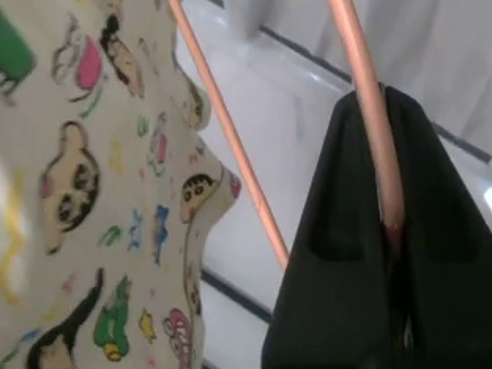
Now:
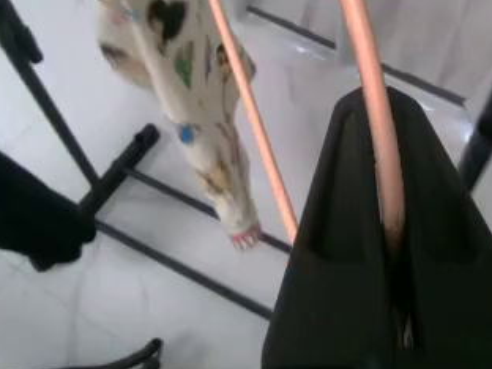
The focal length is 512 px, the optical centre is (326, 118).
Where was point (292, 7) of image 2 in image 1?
[308, 32]
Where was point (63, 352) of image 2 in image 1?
out of view
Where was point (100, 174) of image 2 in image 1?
hidden
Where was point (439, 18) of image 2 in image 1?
[470, 66]
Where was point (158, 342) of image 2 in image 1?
out of view
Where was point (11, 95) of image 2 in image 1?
out of view
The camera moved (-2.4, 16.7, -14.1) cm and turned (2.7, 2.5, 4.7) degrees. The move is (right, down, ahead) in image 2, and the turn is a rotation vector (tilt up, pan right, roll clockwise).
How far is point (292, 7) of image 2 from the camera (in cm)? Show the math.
Same point in image 1: (308, 32)
Lens distortion: small
With the camera's turn undone = (308, 32) rotated by (-2.7, -2.5, -4.7) degrees = (280, 59)
Shift in y = 59 - 7 = 52 px
Pixels from centre = 59 - 118 = -59 px
Depth = (focal length * move down - pixels from centre * move ahead) / shift = (512 * 16.7 - (-59) * (-14.1)) / 52 = (8550.4 - 831.9) / 52 = 7718.5 / 52 = 148.4 cm
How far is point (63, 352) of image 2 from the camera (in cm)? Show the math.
Same point in image 1: out of view, so can't triangulate
Estimated depth ≈ 99.4 cm
